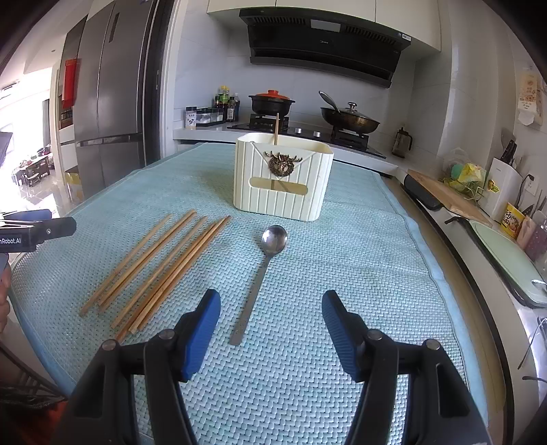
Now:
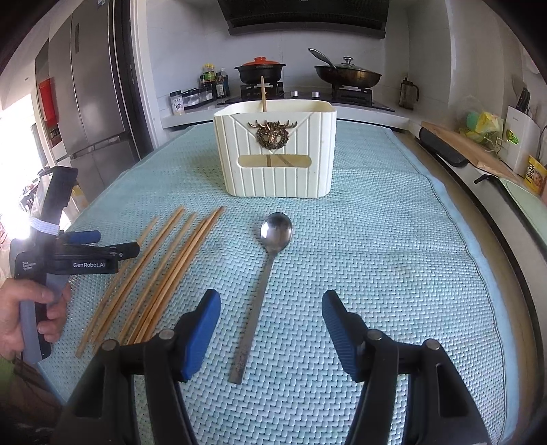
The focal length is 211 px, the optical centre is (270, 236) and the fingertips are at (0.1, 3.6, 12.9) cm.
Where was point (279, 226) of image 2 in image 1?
[277, 235]
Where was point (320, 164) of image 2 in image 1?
[314, 194]
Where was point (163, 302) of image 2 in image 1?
[176, 278]
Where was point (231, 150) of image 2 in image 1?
[246, 171]
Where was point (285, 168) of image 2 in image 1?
[286, 193]
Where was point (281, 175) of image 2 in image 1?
[281, 198]
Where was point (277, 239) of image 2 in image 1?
[274, 245]
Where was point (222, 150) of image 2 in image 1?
[238, 169]
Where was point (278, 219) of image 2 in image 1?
[277, 230]
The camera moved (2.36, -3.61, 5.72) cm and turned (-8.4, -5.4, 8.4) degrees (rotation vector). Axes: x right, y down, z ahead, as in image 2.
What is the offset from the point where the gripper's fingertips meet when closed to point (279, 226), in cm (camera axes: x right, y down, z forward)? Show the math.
Same point in image 1: (277, 235)
Lens distortion: small
Without the rotation = (277, 235) rotated by (8.4, 5.4, -8.4) degrees = (295, 201)
Disparity in y = 201 − 226 = -25 px
Pixels from centre = 201 − 236 = -35 px
Depth = (focal length × move down − pixels from centre × move ahead) ÷ disparity = (211 × (-3.61) − (-35) × 5.72) ÷ (-25) = (-761.71 − (-200.2)) ÷ (-25) = -561.51 ÷ (-25) = 22.5 cm
Right of the camera = (x − centre x) × depth ÷ focal length = (279 − 270) × 22.5 ÷ 211 = 1.0 cm
Down from the camera = (y − centre y) × depth ÷ focal length = (226 − 236) × 22.5 ÷ 211 = -1.1 cm
From the fingertips = (right, down, depth) − fingertips = (1.0, -1.1, 22.5) − (0.1, 3.6, 12.9) = (0.9, -4.7, 9.6) cm
Between the fingers? no
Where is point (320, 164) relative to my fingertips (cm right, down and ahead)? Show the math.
Same point in image 1: (314, 194)
Lens distortion: too large to triangulate
Depth by eye ≈ 25.7 cm
Right of the camera ≈ 6.6 cm
Down from the camera ≈ -9.4 cm
From the fingertips = (right, down, depth) − fingertips = (6.6, -9.4, 25.7) − (0.1, 3.6, 12.9) = (6.5, -13.0, 12.8) cm
Between the fingers? no
